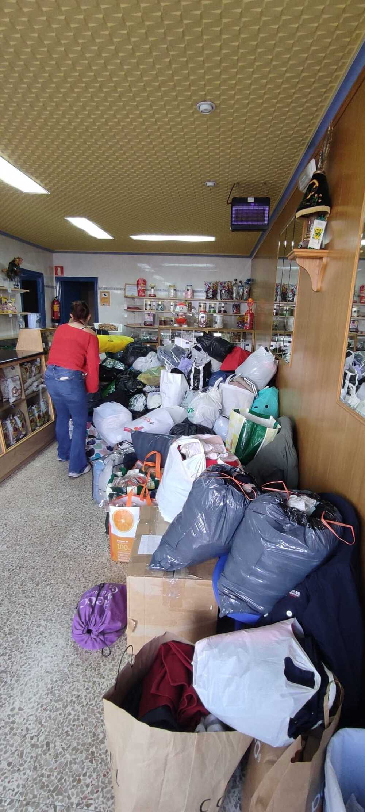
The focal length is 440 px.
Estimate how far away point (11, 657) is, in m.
1.961
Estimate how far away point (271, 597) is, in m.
1.608
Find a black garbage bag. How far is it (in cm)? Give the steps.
Position in the image: (275, 551)
Edges: (221, 613), (323, 501)
Span in the image = sqrt((323 - 221)**2 + (613 - 501)**2) = 151 px
True span ~ 53.9 cm
Depth = focal length * true span / span in the image = 440 * 53.9 / 151 = 157.1 cm
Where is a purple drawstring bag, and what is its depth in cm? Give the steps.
Position in the image: (100, 617)
Edges: (88, 649), (114, 584)
Span in the image = sqrt((114 - 88)**2 + (649 - 584)**2) = 70 px
True span ~ 33.4 cm
Depth = focal length * true span / span in the image = 440 * 33.4 / 70 = 209.9 cm
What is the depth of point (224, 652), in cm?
136.3
